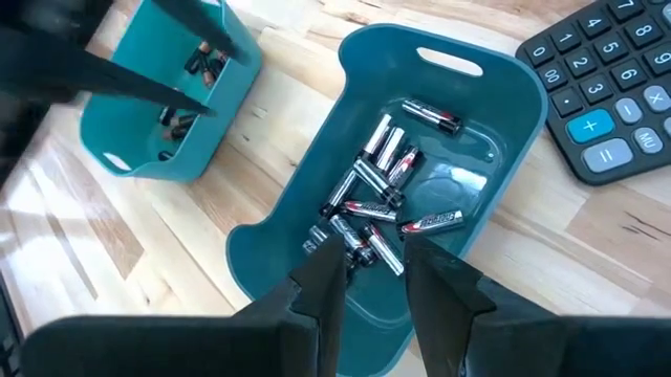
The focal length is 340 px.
Input: If a divider were set up midway between the calculator at (x=598, y=58) and the small battery at (x=369, y=209), which compartment would the calculator at (x=598, y=58) end up in, from the camera's view: right or left?
Output: right
Input: If the calculator at (x=598, y=58) got shoved toward the small battery at (x=369, y=209), would it move to the right from the camera's view?
Output: no
Input: Plotting raw top-origin pixel (x, y) centers on a standard y-up chart, which point sits nearer the chart's bottom, the small battery at (x=369, y=209) or the calculator at (x=598, y=58)?
Output: the calculator
